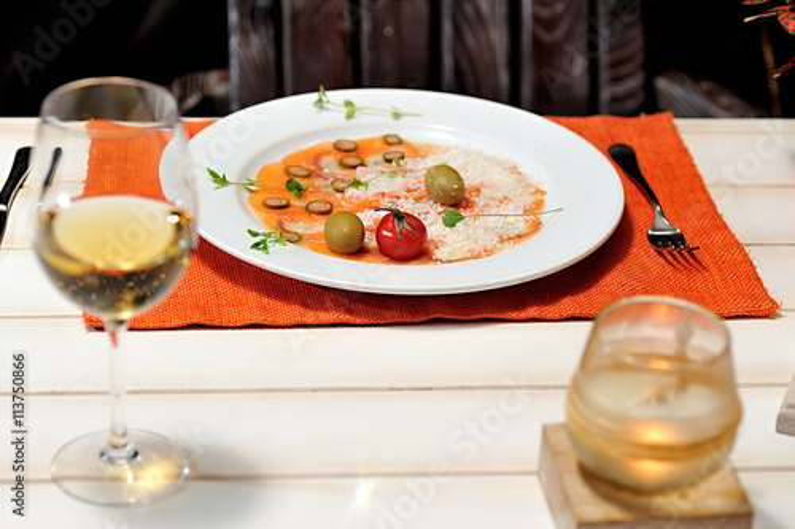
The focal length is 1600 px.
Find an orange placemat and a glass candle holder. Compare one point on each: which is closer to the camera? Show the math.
Orange placemat: at (530, 299), depth ≈ 95.8 cm
Glass candle holder: at (654, 396), depth ≈ 74.0 cm
Comparison: 74.0 < 95.8
Answer: glass candle holder
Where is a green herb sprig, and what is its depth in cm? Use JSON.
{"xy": [460, 216], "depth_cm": 100.2}
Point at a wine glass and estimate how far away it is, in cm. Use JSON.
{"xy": [115, 253], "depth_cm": 74.8}
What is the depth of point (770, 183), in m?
1.12
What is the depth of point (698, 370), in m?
0.73
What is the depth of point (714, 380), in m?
0.73
